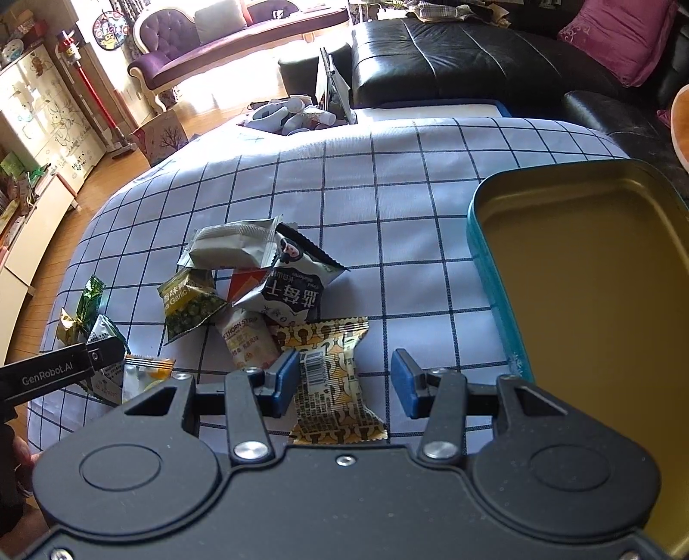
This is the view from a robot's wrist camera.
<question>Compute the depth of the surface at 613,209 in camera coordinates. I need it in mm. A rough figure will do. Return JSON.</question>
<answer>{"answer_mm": 197}</answer>
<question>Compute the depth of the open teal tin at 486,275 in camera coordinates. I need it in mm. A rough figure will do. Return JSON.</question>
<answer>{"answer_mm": 171}</answer>
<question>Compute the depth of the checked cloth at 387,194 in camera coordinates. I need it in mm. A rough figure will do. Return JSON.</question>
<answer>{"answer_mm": 238}</answer>
